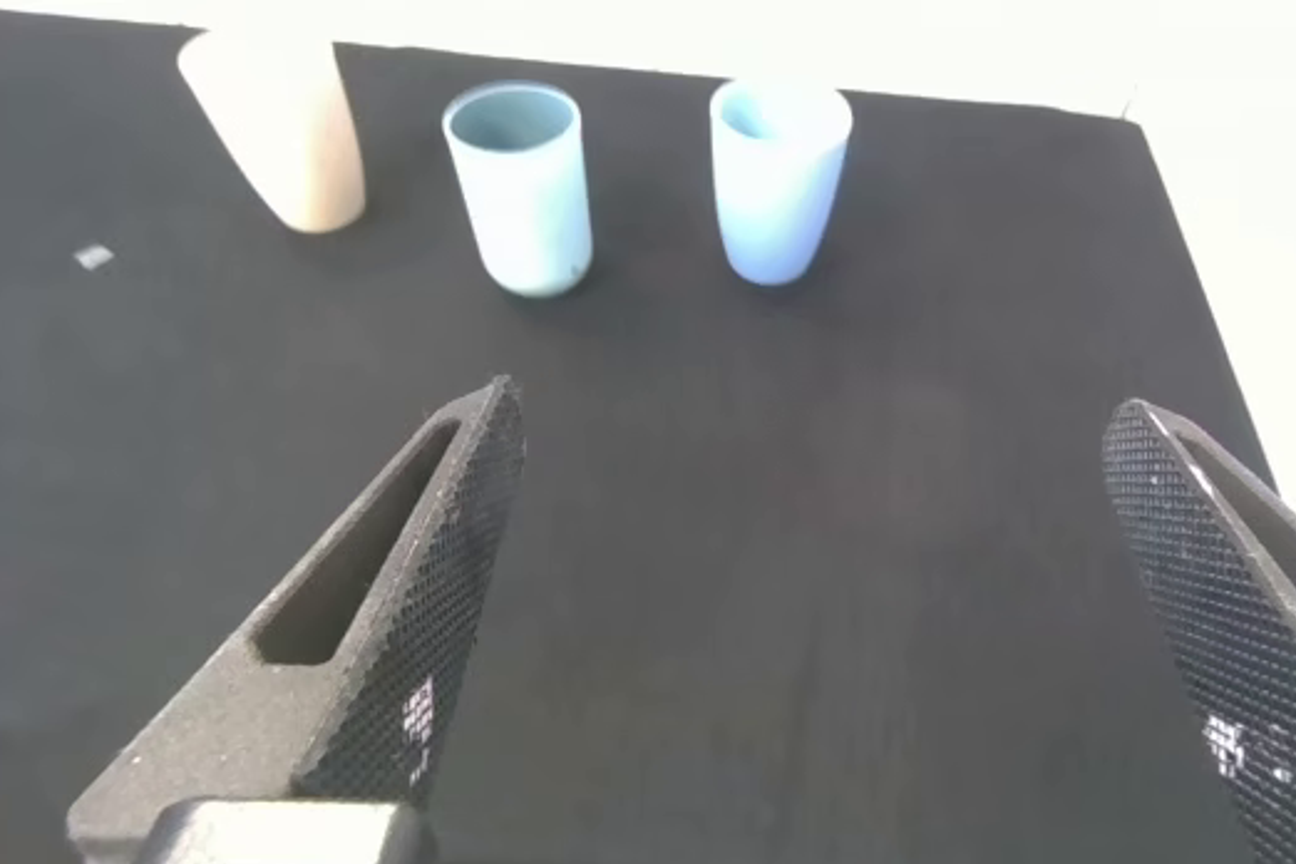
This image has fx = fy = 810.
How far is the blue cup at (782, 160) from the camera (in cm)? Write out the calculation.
True size ~ 11.8 cm
Endpoints: (782, 78), (782, 284)
Size in the image = 284 - 78 = 206 px
Depth = focal length * true size / size in the image = 810 * 11.8 / 206 = 46.4 cm
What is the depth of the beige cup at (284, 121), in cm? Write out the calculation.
True size ~ 7.5 cm
Endpoints: (229, 155), (342, 87)
Size in the image = sqrt((342 - 229)**2 + (155 - 87)**2) = 132 px
Depth = focal length * true size / size in the image = 810 * 7.5 / 132 = 46.0 cm
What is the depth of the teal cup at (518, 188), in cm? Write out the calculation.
True size ~ 11.7 cm
Endpoints: (508, 84), (529, 296)
Size in the image = sqrt((529 - 508)**2 + (296 - 84)**2) = 213 px
Depth = focal length * true size / size in the image = 810 * 11.7 / 213 = 44.5 cm
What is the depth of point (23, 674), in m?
0.34
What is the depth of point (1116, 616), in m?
0.38
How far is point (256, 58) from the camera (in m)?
0.46
